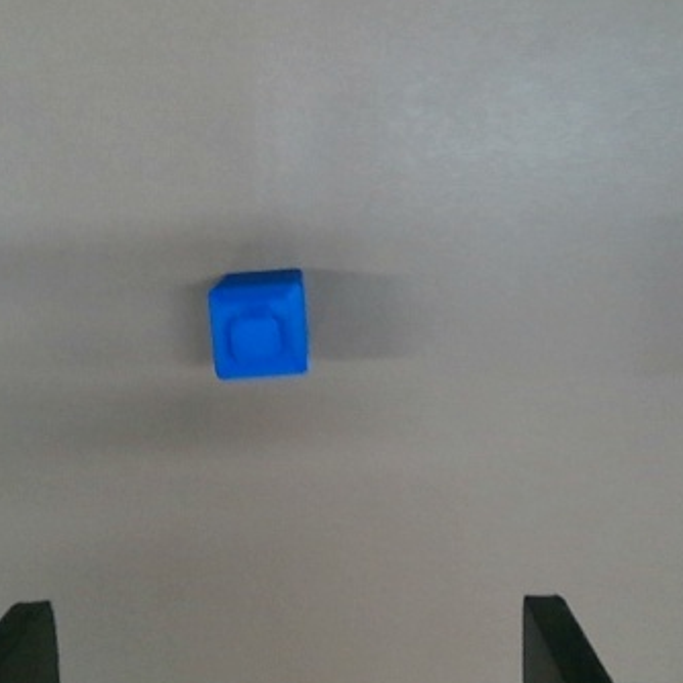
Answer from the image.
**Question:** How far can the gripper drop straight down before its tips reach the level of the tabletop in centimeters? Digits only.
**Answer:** 31

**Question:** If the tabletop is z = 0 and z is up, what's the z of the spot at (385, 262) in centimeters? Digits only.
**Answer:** 0

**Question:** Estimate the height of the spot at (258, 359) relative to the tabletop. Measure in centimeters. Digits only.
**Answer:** 7

